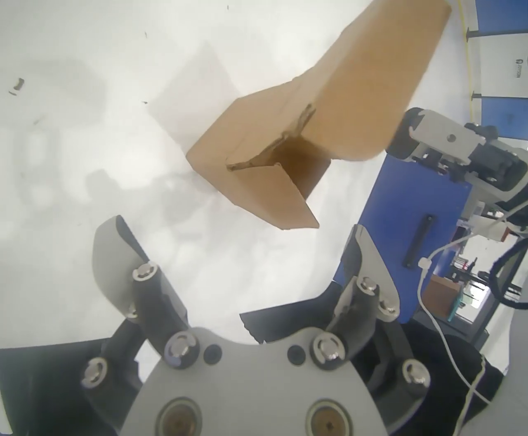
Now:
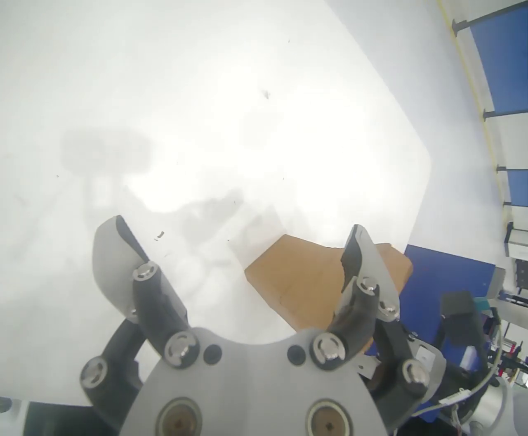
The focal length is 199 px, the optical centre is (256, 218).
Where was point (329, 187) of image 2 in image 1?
[300, 38]
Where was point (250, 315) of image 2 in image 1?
[203, 218]
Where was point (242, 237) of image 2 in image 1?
[170, 97]
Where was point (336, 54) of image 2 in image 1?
out of view
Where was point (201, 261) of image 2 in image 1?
[105, 133]
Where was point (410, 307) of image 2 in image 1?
[386, 214]
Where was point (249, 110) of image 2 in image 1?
out of view
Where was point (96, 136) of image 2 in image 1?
out of view
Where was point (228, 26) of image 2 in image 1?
out of view
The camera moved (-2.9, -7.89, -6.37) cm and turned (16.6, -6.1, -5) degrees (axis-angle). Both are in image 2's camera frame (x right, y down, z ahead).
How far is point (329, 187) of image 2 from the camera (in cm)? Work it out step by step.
In image 1: (300, 38)
Lens distortion: too large to triangulate
Depth ~ 31.5 cm
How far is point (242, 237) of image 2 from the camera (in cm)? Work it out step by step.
In image 1: (170, 97)
Lens distortion: small
Corrected for the turn = (170, 97) rotated by (-16.6, 6.1, 5) degrees = (209, 163)
Parallax in y = 163 - 237 = -74 px
Pixels from centre = 163 - 218 = -55 px
Depth = (focal length * move down - pixels from centre * move ahead) / parallax = (199 * (-7.89) - (-55) * (-6.37)) / (-74) = (-1570.11 - 350.35) / (-74) = -1920.46 / (-74) = 26.0 cm
